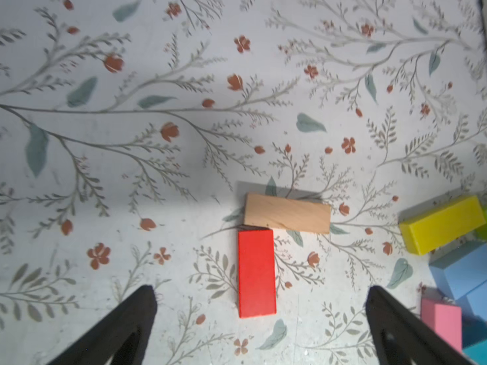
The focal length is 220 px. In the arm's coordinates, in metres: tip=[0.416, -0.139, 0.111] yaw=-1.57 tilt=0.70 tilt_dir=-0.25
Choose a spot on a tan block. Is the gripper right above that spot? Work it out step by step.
Tan block: pixel (287, 217)
Going straight down, the gripper lands at: (238, 261)
Offset right in the image ≈ 0.041 m
Offset up in the image ≈ 0.031 m
Image right, in the arm's axes = (cos(yaw), sin(yaw)) = (cos(-1.57), sin(-1.57)) = (0.001, -1.000)
Image up, in the arm's axes = (-sin(yaw), cos(yaw)) = (1.000, 0.001)
Move = offset right * image right + offset up * image up = 0.041 * (0.001, -1.000) + 0.031 * (1.000, 0.001) = (0.031, -0.041) m
Goal = tip + move = (0.416, -0.139) + (0.031, -0.041) = (0.447, -0.180) m
Length of the move = sqrt(0.031^2 + (-0.041)^2) = 0.051 m
Lined up (within 0.02 m)? 0.051 >= 0.02, so no
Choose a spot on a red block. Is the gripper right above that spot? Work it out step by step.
Red block: pixel (257, 272)
Going straight down, the gripper lands at: (238, 261)
Offset right in the image ≈ 0.015 m
Offset up in the image ≈ -0.009 m
Image right, in the arm's axes = (cos(yaw), sin(yaw)) = (cos(-1.57), sin(-1.57)) = (0.001, -1.000)
Image up, in the arm's axes = (-sin(yaw), cos(yaw)) = (1.000, 0.001)
Move = offset right * image right + offset up * image up = 0.015 * (0.001, -1.000) + (-0.009) * (1.000, 0.001) = (-0.009, -0.015) m
Goal = tip + move = (0.416, -0.139) + (-0.009, -0.015) = (0.407, -0.154) m
Length of the move = sqrt((-0.009)^2 + (-0.015)^2) = 0.017 m
Lined up (within 0.02 m)? 0.017 < 0.02, so yes
